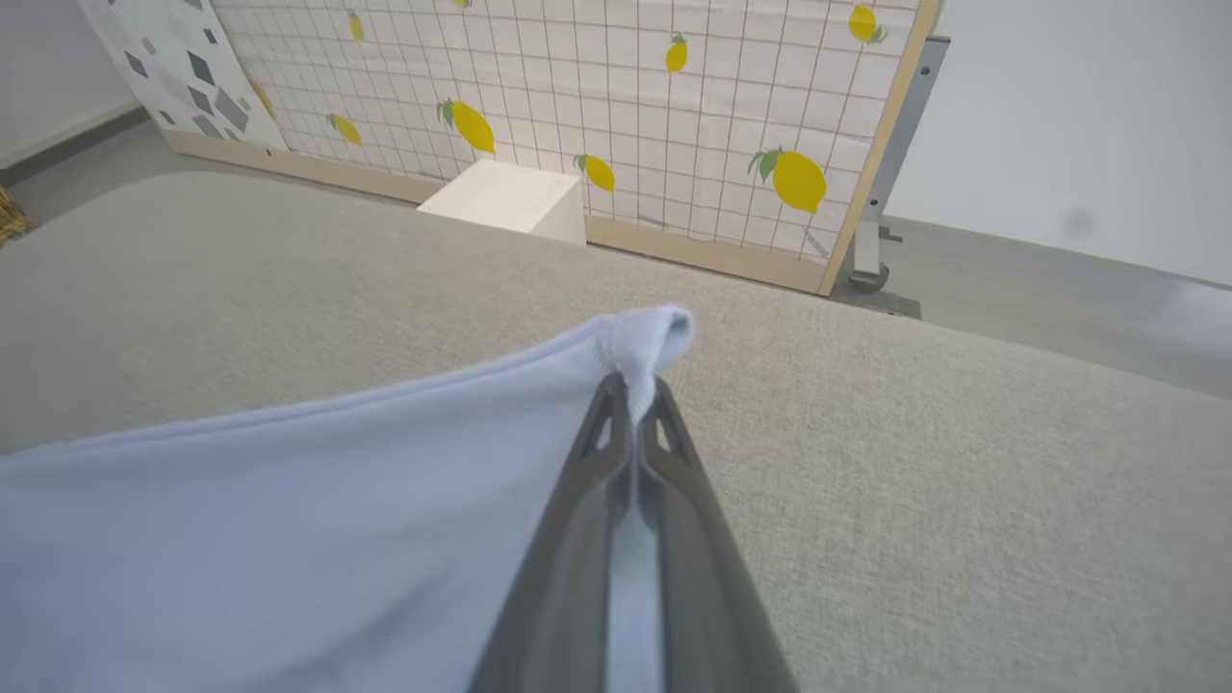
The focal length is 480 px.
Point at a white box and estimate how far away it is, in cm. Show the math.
Location: (504, 196)
Edges: (449, 183), (583, 211)
Span in pixels = √((583 - 449)² + (211 - 183)²) = 137 px
Actual span ≈ 24.7 cm
Depth = focal length × actual span / span in pixels = 480 × 24.7 / 137 = 86.5 cm
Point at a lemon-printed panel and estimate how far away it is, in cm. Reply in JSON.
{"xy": [675, 116], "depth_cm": 71.8}
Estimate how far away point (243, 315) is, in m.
0.296
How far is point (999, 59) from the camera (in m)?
0.645
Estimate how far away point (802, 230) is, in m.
0.764
